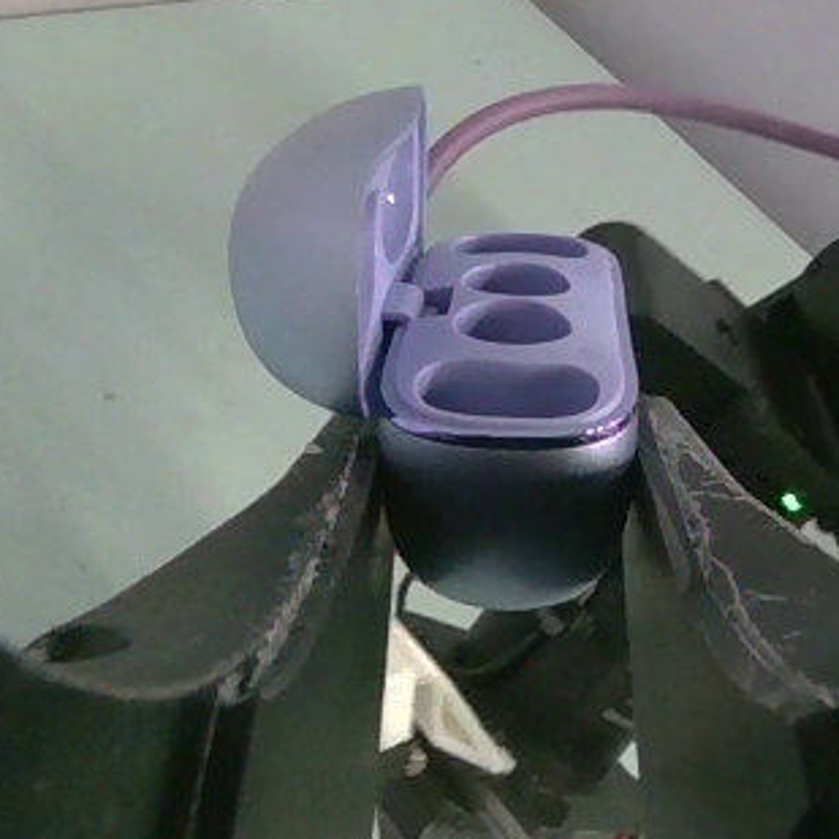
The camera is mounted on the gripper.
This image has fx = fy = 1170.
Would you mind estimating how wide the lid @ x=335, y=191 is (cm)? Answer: About 2.2 cm across.
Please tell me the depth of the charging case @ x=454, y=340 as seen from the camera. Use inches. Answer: 4.8 in or so.
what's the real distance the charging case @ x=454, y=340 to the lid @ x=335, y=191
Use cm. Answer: Straight line: 2.1 cm.
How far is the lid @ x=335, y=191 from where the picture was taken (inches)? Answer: 5.0 in, roughly.
